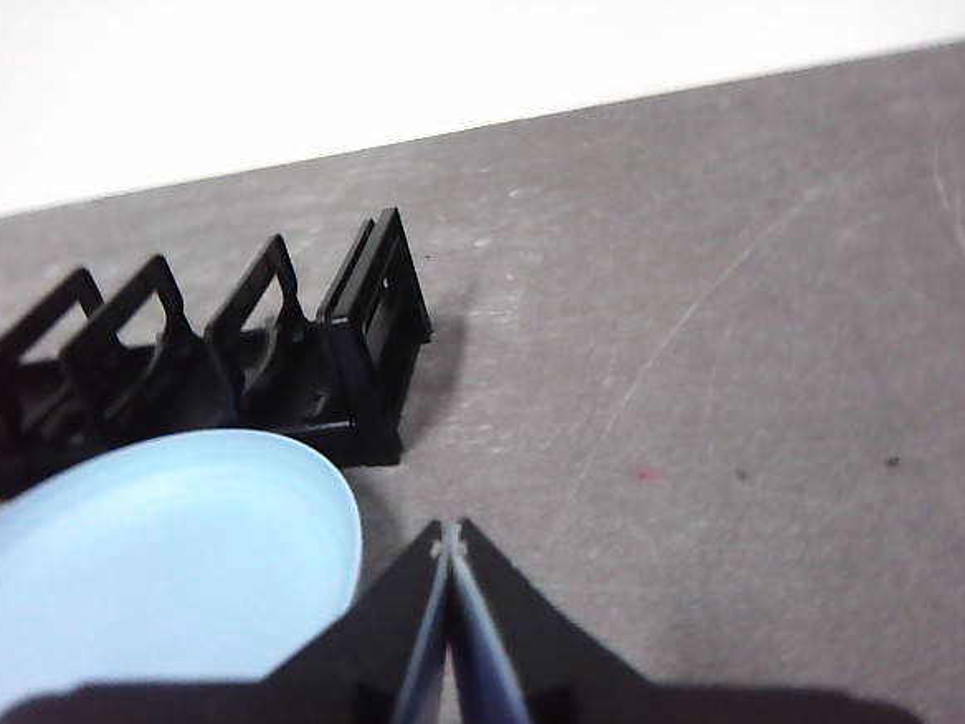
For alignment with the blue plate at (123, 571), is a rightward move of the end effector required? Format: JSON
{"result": false}
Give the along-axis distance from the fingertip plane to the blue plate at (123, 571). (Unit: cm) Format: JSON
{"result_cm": 16.9}
